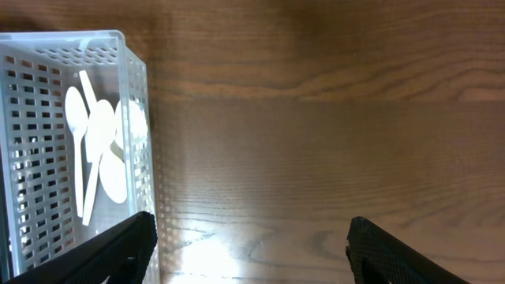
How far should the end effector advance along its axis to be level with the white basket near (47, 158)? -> Something like 7.4 in.
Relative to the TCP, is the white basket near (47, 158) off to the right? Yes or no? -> No
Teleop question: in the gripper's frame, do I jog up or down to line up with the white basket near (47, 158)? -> It's down in the gripper's frame.
